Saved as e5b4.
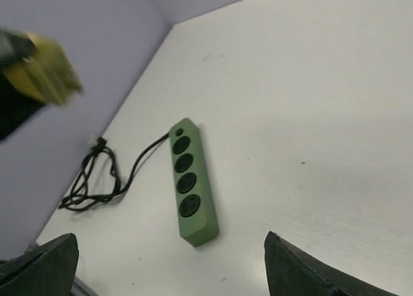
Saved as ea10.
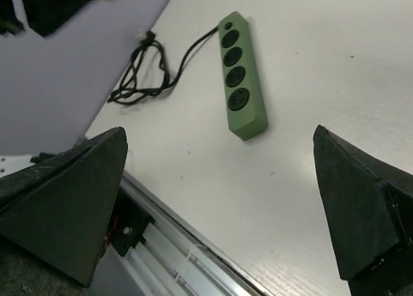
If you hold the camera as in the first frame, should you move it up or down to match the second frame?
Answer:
down
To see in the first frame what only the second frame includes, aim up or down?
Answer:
down
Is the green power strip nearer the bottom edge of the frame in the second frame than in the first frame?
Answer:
no
